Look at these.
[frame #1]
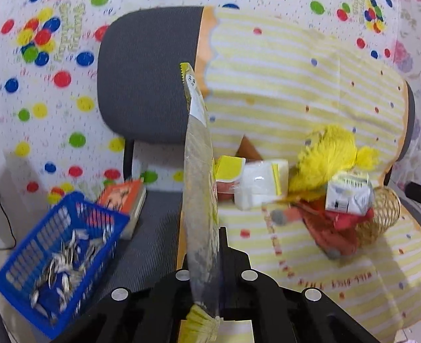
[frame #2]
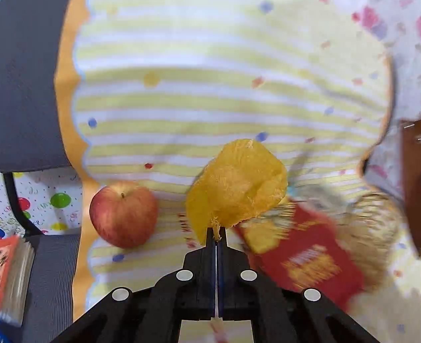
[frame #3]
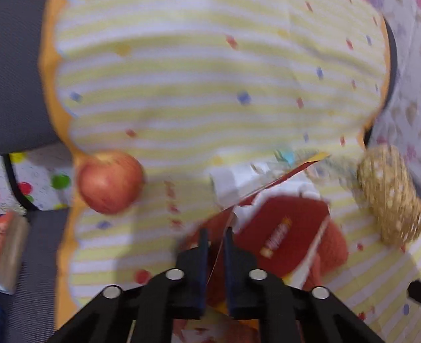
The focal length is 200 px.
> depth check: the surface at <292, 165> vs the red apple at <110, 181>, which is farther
the surface at <292, 165>
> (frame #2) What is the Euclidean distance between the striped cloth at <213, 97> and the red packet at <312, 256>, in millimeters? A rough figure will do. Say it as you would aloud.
one hundred eighty-three millimetres
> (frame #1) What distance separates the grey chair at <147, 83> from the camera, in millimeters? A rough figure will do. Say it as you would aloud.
three hundred twenty-five millimetres
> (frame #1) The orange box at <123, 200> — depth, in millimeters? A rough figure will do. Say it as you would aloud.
two hundred ninety-seven millimetres
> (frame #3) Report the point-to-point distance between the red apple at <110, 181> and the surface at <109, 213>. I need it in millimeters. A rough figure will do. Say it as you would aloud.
forty-three millimetres
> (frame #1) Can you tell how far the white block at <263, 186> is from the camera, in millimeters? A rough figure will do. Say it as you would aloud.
three hundred thirty-one millimetres
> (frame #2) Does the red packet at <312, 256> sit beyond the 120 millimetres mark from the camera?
yes
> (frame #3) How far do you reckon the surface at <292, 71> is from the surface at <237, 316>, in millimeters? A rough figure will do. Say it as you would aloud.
two hundred seventy-two millimetres
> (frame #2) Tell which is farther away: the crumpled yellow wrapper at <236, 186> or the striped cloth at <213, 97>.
the striped cloth
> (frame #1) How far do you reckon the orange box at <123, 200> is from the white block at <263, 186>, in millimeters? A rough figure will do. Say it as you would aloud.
two hundred twenty-six millimetres
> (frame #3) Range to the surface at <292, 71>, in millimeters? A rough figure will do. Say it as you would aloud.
two hundred thirty-four millimetres
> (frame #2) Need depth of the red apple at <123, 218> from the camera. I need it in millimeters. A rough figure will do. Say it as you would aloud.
one hundred eighty-five millimetres
